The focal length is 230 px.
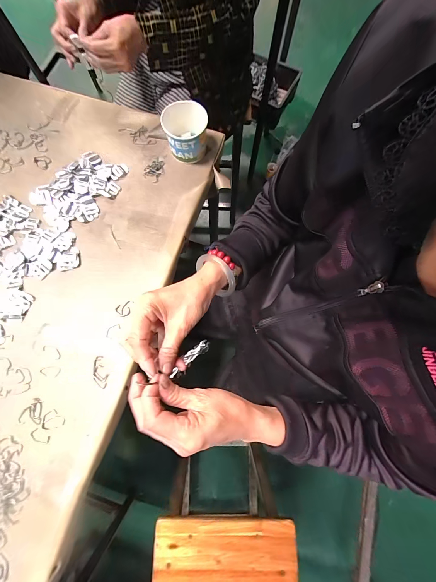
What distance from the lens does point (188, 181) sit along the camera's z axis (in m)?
0.515

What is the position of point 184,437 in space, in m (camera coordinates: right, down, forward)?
(-0.030, 0.131, 0.210)

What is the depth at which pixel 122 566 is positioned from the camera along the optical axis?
3.081ft

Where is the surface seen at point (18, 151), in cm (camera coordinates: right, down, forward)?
(-45.6, -31.9, 53.3)

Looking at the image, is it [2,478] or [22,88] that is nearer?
[2,478]

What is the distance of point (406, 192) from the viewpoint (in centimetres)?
13.8

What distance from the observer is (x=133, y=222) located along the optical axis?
0.490 m

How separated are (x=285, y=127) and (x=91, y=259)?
1.649m

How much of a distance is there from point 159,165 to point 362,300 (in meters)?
0.498

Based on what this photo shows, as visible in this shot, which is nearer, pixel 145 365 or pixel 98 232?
pixel 145 365

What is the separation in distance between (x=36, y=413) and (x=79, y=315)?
0.178m

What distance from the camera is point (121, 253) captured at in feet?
1.567

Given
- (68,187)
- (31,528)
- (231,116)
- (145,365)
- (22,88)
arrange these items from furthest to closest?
(231,116) → (22,88) → (68,187) → (31,528) → (145,365)

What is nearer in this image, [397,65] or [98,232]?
[397,65]

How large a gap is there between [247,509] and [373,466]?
91.9cm

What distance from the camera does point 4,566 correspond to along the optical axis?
0.357m

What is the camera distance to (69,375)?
0.423 metres

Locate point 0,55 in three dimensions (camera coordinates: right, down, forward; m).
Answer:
(-0.563, -0.607, 0.603)

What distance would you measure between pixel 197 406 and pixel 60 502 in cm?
35.7

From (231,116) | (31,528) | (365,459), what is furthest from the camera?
(231,116)

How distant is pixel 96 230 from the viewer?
489 millimetres

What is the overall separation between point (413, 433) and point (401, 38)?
0.918 feet

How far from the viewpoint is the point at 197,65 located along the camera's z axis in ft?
1.848
